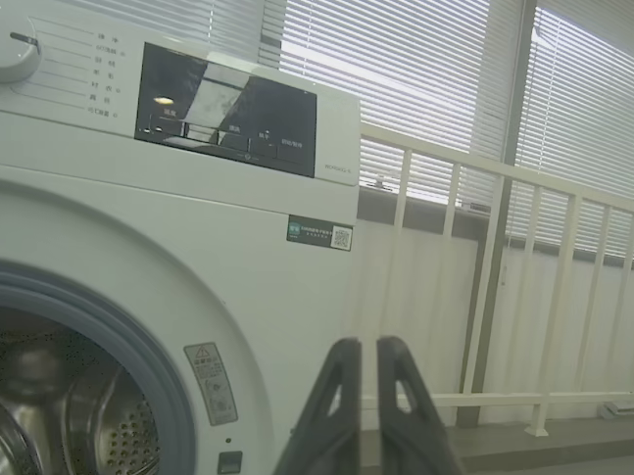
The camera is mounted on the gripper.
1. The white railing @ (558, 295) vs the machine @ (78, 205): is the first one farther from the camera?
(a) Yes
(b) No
(a)
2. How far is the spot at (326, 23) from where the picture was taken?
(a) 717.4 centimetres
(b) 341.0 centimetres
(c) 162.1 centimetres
(c)
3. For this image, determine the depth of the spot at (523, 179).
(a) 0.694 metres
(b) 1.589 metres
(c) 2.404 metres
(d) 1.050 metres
(b)
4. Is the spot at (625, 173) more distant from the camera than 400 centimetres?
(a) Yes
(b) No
(b)
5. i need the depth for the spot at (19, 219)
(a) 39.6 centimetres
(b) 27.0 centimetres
(a)
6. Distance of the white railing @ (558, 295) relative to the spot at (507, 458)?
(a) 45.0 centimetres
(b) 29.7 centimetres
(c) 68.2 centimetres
(c)
